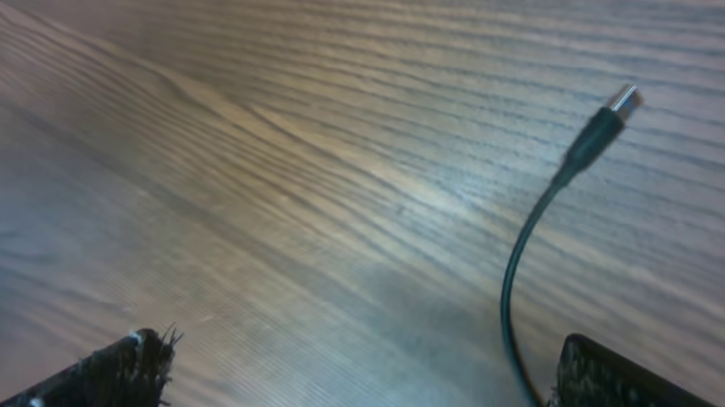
Point x=23, y=238: less than 0.6 m from camera?
=> yes
What depth does the camera see point x=676, y=26 at, in metres? No need to be exact. Number only.
=> 0.17
Camera-to-point x=251, y=153 range, in metres? No need to be exact. Number only.
=> 0.24
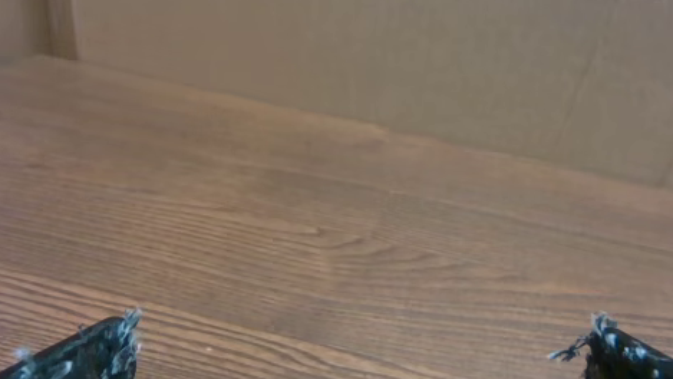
Point x=464, y=122: less than 0.38 m from camera?
=> no
What depth does the camera see point x=540, y=174 at, in metres? No need to be exact. Number only.
=> 0.56
Camera-to-point x=241, y=323 range, in metres? No need to be exact. Number only.
=> 0.31
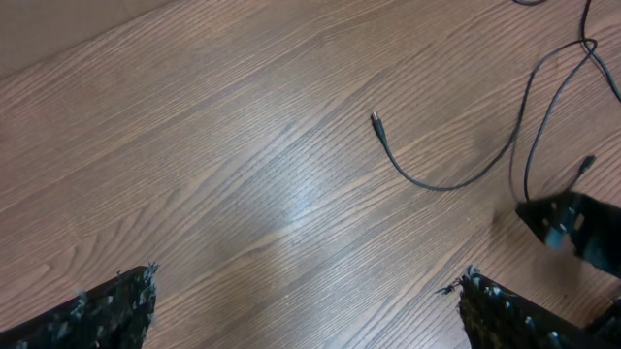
Point x=29, y=150: less than 0.8 m from camera?
=> yes
What depth does the camera see point x=188, y=121 at, in metres? No need to be exact. Number only.
=> 0.45
Camera-to-point x=81, y=105 range, in metres? No need to be exact. Number only.
=> 0.44
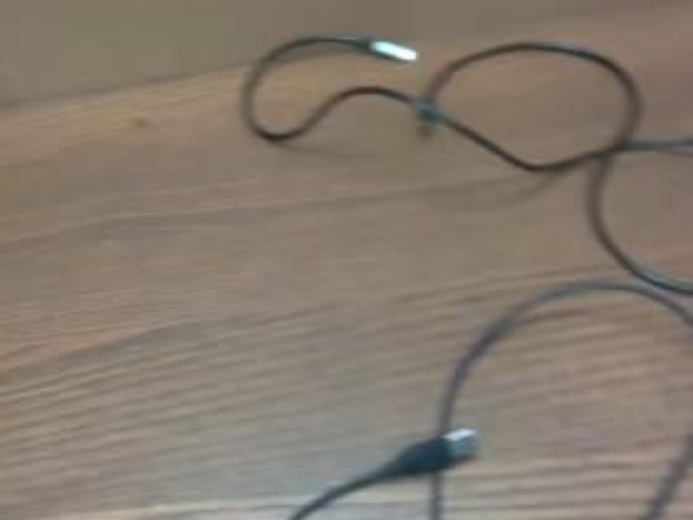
Point x=194, y=38: less than 1 m from camera?
=> yes
What depth does the camera see point x=129, y=315 at, in metres? No need to be exact. Number only.
=> 0.51
Camera-to-point x=419, y=234 range, in metres? No need to be exact. Number only.
=> 0.55
